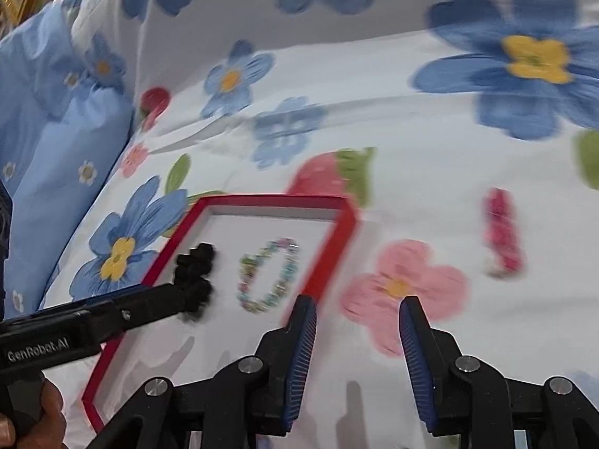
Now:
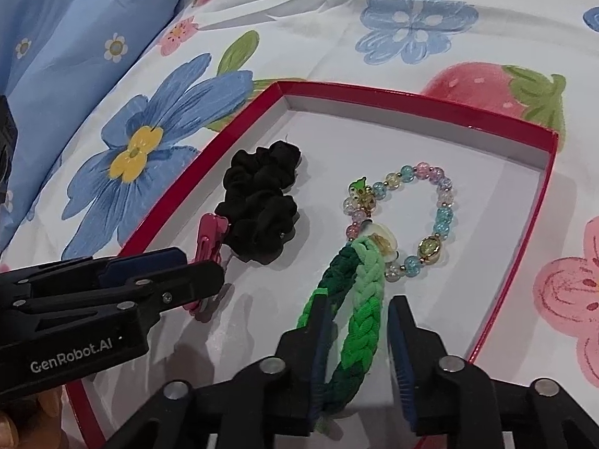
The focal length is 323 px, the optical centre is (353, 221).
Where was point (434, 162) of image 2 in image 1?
[288, 236]
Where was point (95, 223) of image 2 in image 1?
hidden
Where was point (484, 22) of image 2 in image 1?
[332, 117]
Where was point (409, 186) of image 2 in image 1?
[274, 254]
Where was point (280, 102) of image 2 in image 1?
[205, 211]
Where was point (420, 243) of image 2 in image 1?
[277, 287]
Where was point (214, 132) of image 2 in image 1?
[166, 238]
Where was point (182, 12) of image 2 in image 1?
[134, 136]
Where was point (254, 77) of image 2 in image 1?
[188, 194]
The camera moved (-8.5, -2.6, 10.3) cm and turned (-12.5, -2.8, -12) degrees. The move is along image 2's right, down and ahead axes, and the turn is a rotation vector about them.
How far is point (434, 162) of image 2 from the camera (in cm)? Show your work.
Match in image 1: (288, 236)
Lens distortion: small
With the camera's turn undone = (288, 236) rotated by (12.5, 2.8, 12) degrees = (309, 153)
Parallax in x = 309 - 434 = -125 px
Pixels from centre = 309 - 353 = -44 px
Depth = (focal length * move right - pixels from centre * move ahead) / parallax = (323 * (-8.5) - (-44) * 10.3) / (-125) = (-2745.5 - (-453.2)) / (-125) = -2292.3 / (-125) = 18.3 cm
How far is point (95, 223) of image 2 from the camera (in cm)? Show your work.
Match in image 1: hidden, so can't triangulate
Depth by eye ~ 24.7 cm
